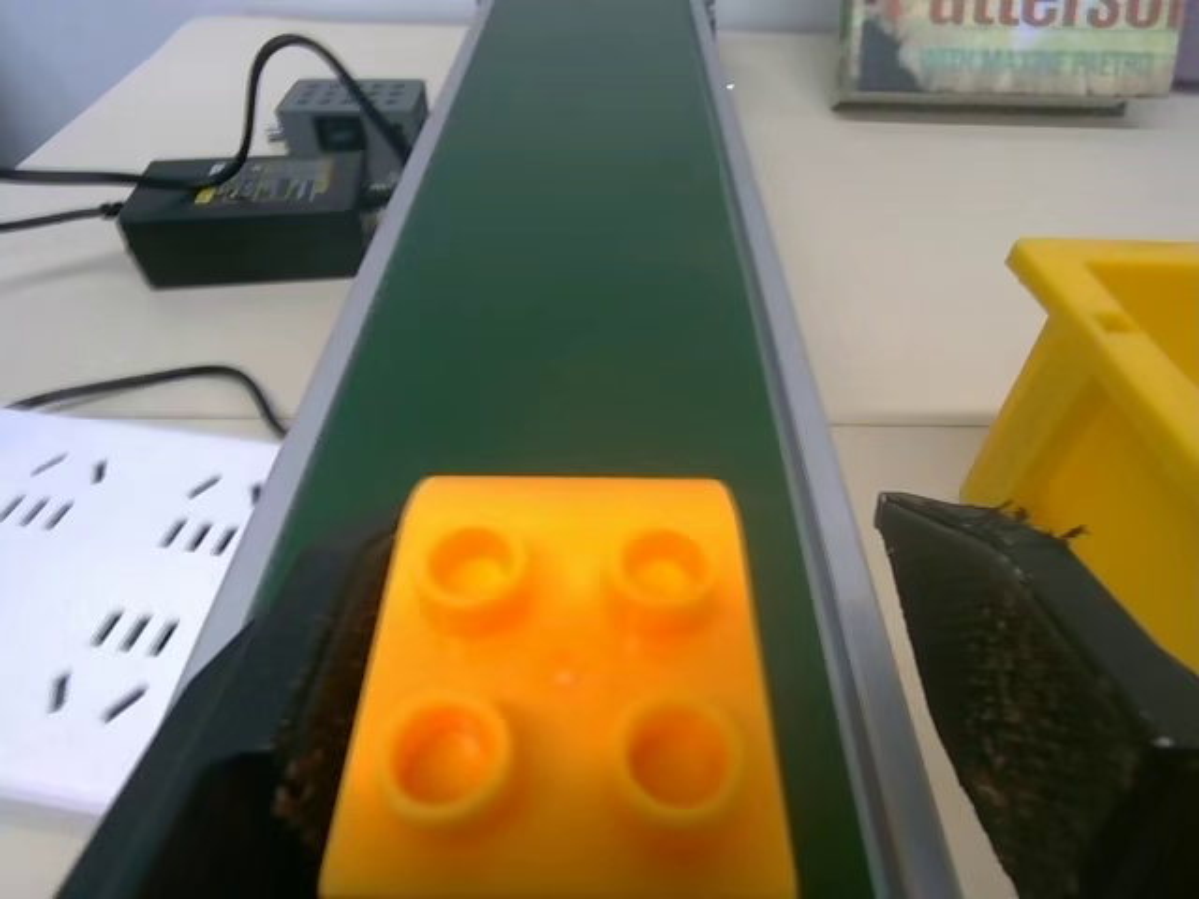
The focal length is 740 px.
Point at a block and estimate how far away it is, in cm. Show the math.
Position in the image: (564, 695)
Edge pixels: (364, 687), (763, 687)
Apparent span = 763 - 364 = 399 px
Actual span ≈ 3.6 cm
Distance = focal length * actual span / apparent span = 740 * 3.6 / 399 = 6.7 cm
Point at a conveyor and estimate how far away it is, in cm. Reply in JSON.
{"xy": [564, 281], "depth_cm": 16.5}
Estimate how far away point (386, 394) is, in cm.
13.9
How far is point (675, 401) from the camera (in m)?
0.137
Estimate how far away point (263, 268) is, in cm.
29.8
